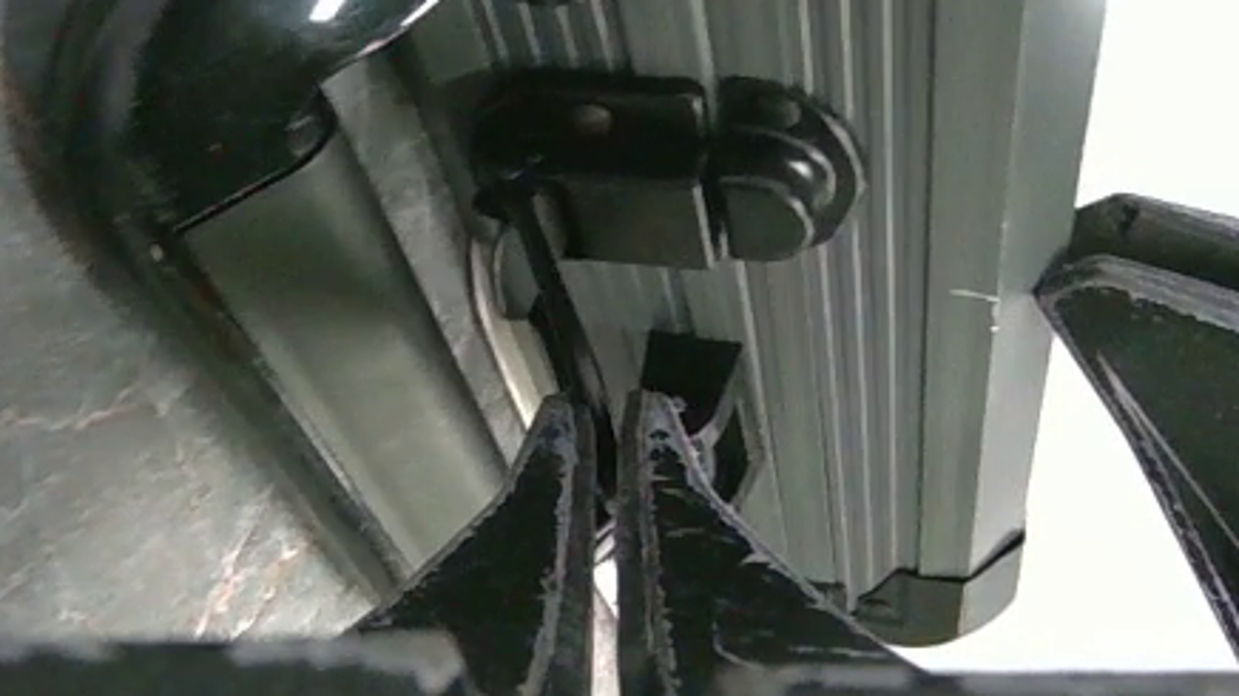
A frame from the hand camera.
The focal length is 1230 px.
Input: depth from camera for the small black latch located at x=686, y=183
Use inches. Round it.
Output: 6 inches
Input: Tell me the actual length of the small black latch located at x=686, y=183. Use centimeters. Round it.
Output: 5 centimeters
